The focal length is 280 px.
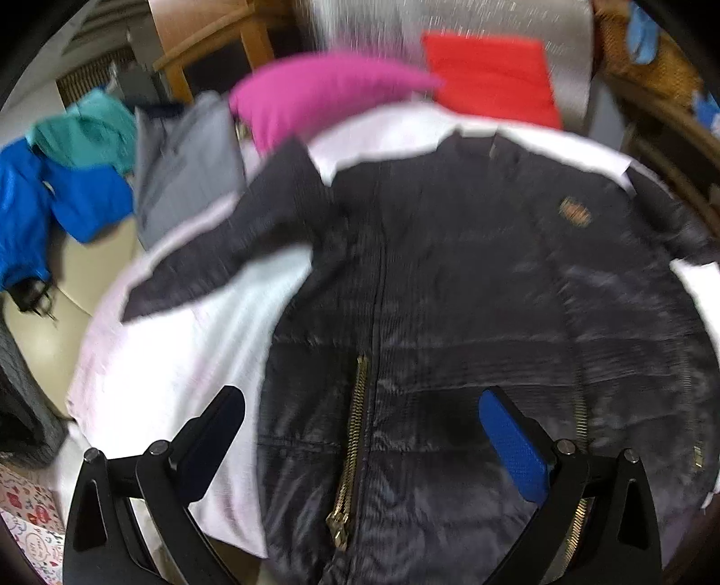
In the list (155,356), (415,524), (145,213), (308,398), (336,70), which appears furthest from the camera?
(145,213)

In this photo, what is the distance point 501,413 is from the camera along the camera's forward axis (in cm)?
8.7

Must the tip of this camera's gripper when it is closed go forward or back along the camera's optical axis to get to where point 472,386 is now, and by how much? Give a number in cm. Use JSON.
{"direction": "forward", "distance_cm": 2.8}

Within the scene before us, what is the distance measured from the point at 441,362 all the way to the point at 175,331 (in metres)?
0.298

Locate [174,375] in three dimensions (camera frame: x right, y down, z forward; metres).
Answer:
(-0.197, 0.072, 0.238)

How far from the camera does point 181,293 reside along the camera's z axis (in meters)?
0.288

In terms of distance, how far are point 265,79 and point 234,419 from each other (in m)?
0.583

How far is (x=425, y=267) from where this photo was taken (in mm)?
231

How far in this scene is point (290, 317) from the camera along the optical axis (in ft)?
0.708

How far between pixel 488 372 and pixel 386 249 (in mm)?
145

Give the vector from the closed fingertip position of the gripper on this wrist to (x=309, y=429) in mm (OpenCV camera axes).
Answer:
(-32, 43, 31)

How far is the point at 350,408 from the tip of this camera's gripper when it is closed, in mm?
47

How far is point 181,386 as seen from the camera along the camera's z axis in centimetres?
22.5

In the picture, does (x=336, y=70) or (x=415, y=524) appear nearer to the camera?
(x=415, y=524)

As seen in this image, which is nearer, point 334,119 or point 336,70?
point 336,70

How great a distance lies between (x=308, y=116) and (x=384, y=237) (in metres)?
0.309

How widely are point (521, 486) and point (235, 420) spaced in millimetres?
108

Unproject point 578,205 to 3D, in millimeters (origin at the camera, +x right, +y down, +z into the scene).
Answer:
(278, -129, 251)

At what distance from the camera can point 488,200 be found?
276mm

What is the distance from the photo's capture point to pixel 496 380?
6.15 inches

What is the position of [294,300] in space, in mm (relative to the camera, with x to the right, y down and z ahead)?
(-56, -6, 227)

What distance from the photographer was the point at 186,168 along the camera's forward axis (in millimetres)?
449

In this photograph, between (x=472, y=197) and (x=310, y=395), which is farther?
(x=472, y=197)

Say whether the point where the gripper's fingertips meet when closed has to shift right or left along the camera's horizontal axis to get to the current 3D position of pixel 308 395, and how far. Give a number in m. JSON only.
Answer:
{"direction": "left", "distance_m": 0.034}

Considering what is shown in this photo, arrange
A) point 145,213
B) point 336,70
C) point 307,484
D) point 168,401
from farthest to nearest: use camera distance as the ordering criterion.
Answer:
point 145,213 > point 336,70 > point 168,401 > point 307,484

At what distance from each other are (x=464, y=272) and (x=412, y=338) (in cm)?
7.9

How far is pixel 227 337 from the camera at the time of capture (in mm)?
255
